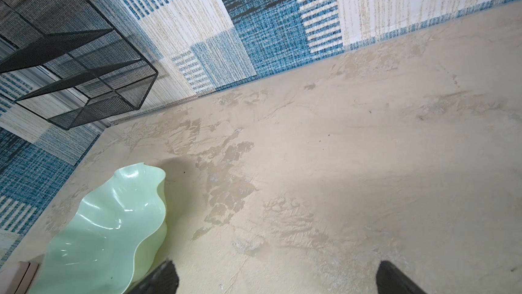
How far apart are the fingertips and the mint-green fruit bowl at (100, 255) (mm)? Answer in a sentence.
The separation between the fingertips and the mint-green fruit bowl measures 411 mm.
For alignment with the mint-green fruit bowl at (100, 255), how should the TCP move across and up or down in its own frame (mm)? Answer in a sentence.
The in-plane displacement from the gripper axis to the mint-green fruit bowl at (100, 255) amounts to 300 mm to the left and 210 mm down.
